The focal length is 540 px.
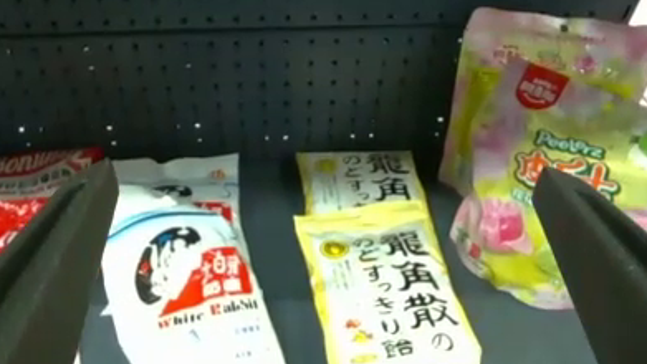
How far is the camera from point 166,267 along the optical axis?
0.438 m

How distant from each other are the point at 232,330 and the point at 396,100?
30.0 centimetres

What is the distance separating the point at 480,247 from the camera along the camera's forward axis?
1.664 feet

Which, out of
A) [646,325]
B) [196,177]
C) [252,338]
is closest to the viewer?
[646,325]

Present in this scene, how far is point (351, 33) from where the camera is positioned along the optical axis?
20.81 inches

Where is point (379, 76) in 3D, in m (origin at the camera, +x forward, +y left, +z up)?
(0.564, -0.055, 0.105)

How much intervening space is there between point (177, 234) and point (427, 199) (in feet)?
0.894

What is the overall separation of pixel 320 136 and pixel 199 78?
0.476 feet

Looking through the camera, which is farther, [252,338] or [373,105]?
[373,105]

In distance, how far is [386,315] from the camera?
0.457 metres

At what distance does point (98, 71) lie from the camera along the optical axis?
0.527 m

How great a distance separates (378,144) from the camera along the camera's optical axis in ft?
2.034

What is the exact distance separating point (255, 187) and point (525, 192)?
0.879 feet

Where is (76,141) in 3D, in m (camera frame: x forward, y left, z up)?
(0.576, 0.267, 0.043)

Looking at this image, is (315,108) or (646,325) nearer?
(646,325)

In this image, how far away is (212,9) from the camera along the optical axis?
498 millimetres

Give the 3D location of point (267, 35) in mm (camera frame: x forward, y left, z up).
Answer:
(520, 54, 138)

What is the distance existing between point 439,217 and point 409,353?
176 mm

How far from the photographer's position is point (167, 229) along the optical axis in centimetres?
44.7

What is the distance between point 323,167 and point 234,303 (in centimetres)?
21.0

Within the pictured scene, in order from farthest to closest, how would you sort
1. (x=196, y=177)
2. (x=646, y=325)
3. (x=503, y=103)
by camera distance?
(x=196, y=177)
(x=503, y=103)
(x=646, y=325)

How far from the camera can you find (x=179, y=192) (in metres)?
0.533

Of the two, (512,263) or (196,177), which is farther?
(196,177)
